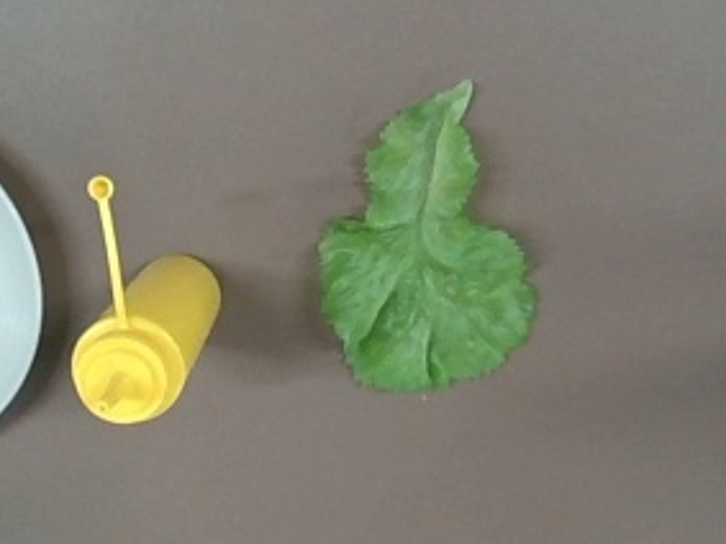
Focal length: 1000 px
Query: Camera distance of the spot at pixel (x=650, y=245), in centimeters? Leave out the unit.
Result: 54.8
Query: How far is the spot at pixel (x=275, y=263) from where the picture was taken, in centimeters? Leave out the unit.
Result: 55.2
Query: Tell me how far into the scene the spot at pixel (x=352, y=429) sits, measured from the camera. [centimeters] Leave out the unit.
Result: 57.2
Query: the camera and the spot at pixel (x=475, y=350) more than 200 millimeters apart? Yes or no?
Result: Yes.
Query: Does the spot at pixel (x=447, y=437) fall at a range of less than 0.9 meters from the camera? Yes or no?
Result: Yes.
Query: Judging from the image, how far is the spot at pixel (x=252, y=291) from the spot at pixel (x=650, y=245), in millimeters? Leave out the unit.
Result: 222
